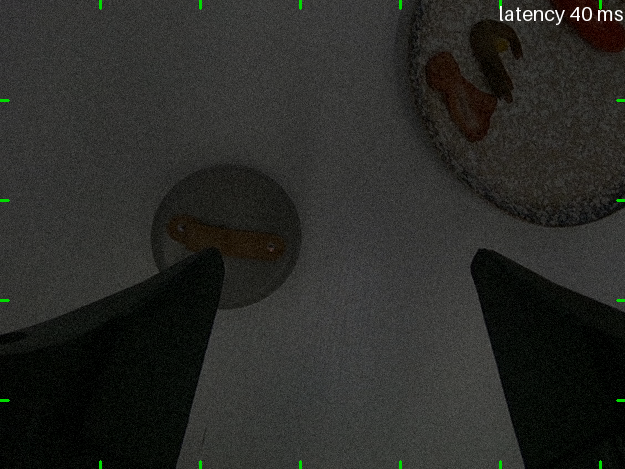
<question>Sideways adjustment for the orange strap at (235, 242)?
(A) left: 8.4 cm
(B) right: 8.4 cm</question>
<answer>A</answer>
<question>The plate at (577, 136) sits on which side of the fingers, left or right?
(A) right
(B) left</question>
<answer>A</answer>
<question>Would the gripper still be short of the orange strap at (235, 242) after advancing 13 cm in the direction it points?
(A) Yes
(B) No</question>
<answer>B</answer>
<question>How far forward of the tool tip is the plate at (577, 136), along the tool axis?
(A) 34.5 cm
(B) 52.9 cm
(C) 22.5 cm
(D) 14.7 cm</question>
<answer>C</answer>
